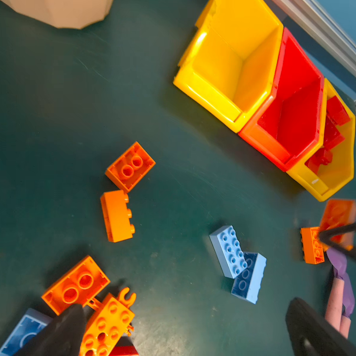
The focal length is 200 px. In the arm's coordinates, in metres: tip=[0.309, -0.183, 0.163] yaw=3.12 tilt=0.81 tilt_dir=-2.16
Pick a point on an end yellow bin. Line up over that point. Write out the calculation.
End yellow bin: pixel (335, 184)
Where the gripper would land: (112, 269)
Gap right in the image ≈ 0.390 m
Gap up in the image ≈ 0.125 m
Image right, in the arm's axes = (cos(yaw), sin(yaw)) = (cos(3.12), sin(3.12)) = (-1.000, 0.022)
Image up, in the arm's axes = (-sin(yaw), cos(yaw)) = (-0.022, -1.000)
Move = gap right · image right + gap up · image up = 0.390 · (-1.000, 0.022) + 0.125 · (-0.022, -1.000) = (-0.393, -0.116) m
Target = tip + move = (0.309, -0.183) + (-0.393, -0.116) = (-0.084, -0.299) m
Length of the move = √((-0.393)² + (-0.116)²) = 0.410 m
Already lined up (within 0.02 m)? 0.410 ≥ 0.02, so no
